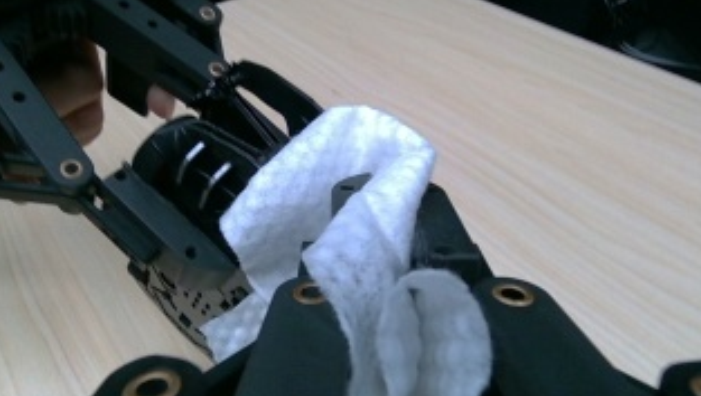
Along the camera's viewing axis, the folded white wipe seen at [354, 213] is 8.8 cm out.
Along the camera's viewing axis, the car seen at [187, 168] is 13.4 cm out.
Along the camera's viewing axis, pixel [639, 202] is 32.9 cm out.
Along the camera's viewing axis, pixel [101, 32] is 15.2 cm out.
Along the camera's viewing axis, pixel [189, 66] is 14.9 cm out.
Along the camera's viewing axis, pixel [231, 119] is 14.9 cm out.
